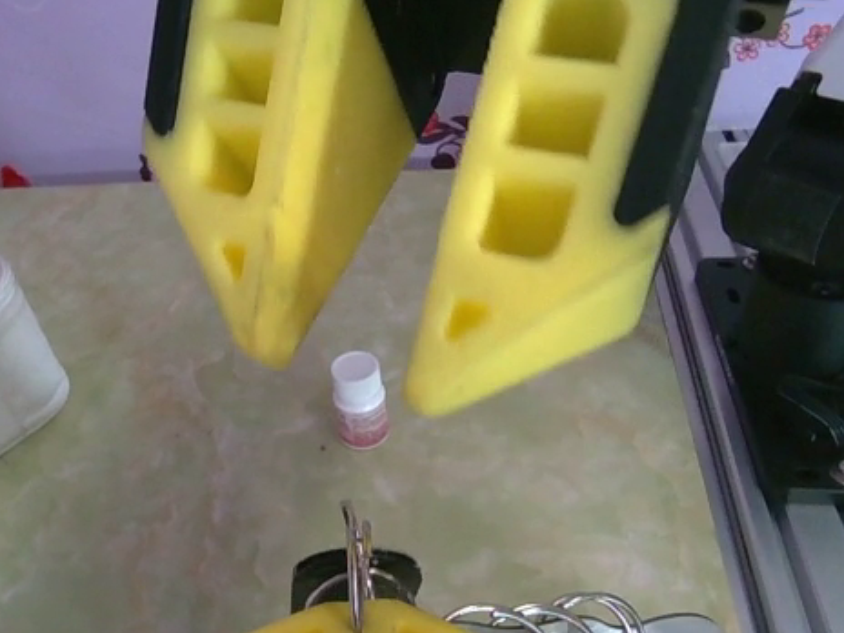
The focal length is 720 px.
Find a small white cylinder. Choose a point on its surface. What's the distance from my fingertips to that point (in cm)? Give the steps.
Where the fingertips would meet: at (357, 594), depth ≈ 9.5 cm
Small white cylinder: at (359, 390), depth ≈ 37.1 cm
Ahead = object depth - fingertip depth = 37.1 - 9.5 = 27.6 cm
Right of the fingertips ≈ 0.4 cm
Down from the fingertips ≈ -2.0 cm
Straight-line distance = √(ahead² + right² + down²) = √(27.6² + 0.4² + (-2.0)²) = 27.7 cm
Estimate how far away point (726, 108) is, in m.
0.620
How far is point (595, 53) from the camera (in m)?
0.090
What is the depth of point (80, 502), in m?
0.396
